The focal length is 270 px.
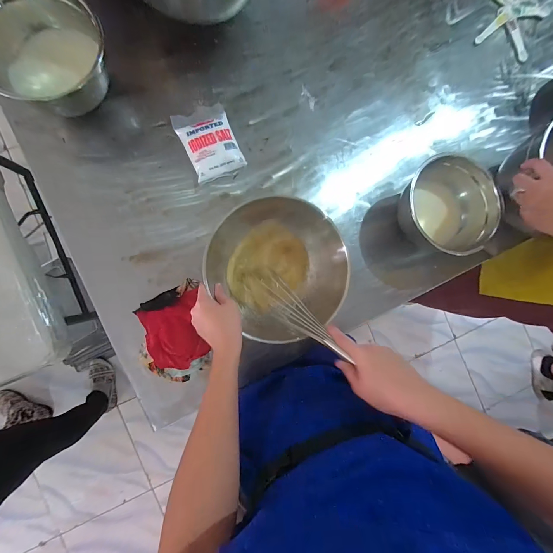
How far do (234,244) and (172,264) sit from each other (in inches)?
4.90

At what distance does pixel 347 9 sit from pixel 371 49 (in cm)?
10.7

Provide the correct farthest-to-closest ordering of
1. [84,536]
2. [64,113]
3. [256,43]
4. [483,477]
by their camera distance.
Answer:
[84,536]
[256,43]
[64,113]
[483,477]

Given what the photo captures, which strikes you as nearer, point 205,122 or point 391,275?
point 205,122

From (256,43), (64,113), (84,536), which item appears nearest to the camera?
(64,113)

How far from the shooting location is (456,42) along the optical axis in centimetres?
62.1

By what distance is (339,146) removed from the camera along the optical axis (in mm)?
586

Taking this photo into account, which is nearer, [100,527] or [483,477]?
[483,477]

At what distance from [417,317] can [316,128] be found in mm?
1097

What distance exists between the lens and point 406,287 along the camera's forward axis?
2.148ft

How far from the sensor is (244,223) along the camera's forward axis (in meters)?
0.461

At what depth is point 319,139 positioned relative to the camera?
0.578m

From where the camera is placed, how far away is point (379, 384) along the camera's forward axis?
319 millimetres

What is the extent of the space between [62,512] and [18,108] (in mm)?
1456

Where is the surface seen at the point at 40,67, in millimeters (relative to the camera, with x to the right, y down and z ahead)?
(-395, -350, 458)

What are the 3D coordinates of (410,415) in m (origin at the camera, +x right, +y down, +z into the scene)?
(0.142, 0.147, 0.289)

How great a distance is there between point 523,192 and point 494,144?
0.739ft

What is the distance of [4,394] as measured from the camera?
106.7 cm

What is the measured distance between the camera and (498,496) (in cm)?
23.9

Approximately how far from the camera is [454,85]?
61.9 centimetres

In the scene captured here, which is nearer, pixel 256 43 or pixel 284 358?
pixel 284 358

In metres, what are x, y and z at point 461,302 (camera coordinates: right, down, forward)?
(0.597, 0.083, 0.882)

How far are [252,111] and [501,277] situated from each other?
2.408ft
